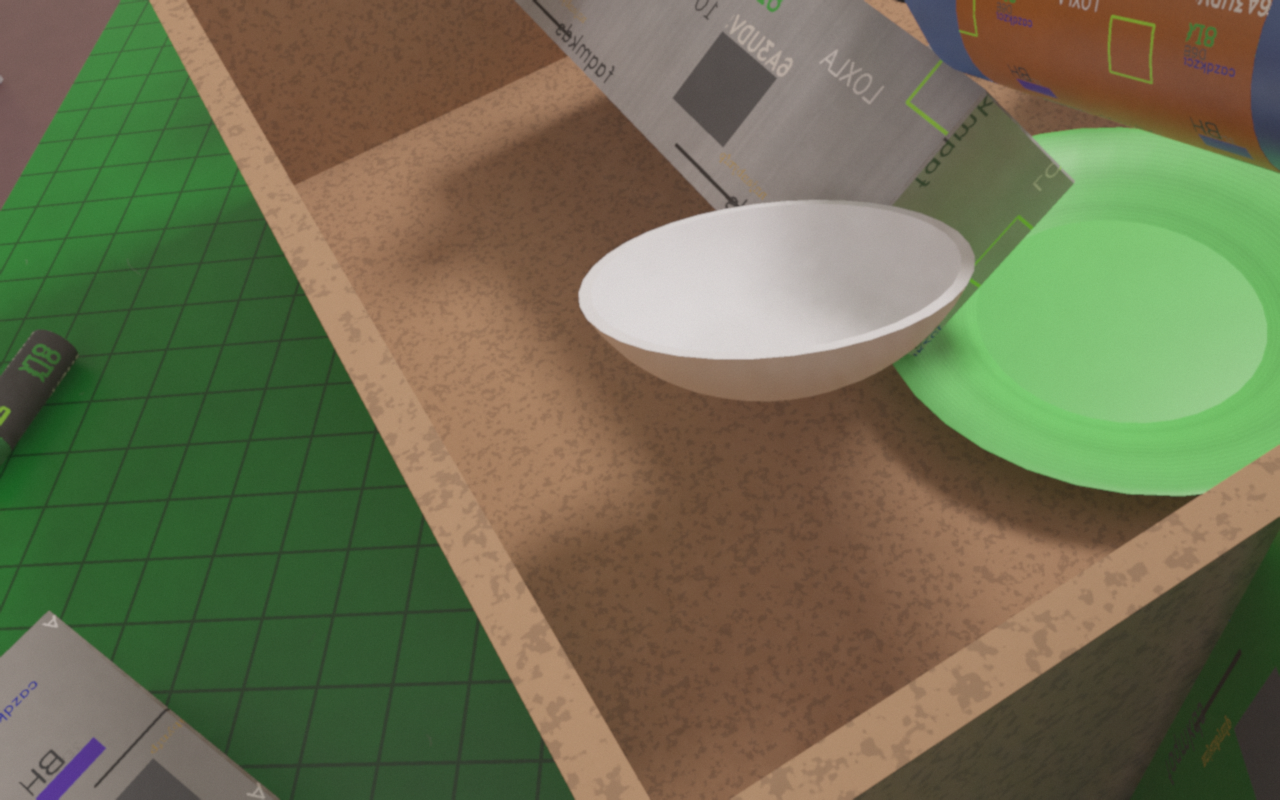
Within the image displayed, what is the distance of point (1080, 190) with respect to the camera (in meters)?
0.400

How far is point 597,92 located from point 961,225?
0.745 feet

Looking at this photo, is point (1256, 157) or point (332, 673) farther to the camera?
point (332, 673)

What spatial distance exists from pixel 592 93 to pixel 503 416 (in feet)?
0.592

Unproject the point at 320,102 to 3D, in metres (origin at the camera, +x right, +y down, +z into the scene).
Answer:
(-0.135, -0.126, 0.471)

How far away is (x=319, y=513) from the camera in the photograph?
38.0 cm

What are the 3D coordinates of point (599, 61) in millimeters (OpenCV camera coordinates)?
(-14, -115, 378)

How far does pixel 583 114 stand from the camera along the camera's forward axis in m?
0.488

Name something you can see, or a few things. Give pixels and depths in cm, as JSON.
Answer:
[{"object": "bowl", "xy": [778, 295], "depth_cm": 30.0}]

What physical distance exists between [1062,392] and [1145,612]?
0.749 ft

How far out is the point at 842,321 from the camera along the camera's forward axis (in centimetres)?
28.3

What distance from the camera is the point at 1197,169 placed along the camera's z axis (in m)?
0.391

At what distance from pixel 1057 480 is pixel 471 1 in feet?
1.018

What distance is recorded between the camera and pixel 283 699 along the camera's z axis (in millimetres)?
338

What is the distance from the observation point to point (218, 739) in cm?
33.4

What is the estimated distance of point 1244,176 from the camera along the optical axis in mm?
384

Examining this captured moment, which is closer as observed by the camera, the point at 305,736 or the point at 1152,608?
the point at 1152,608
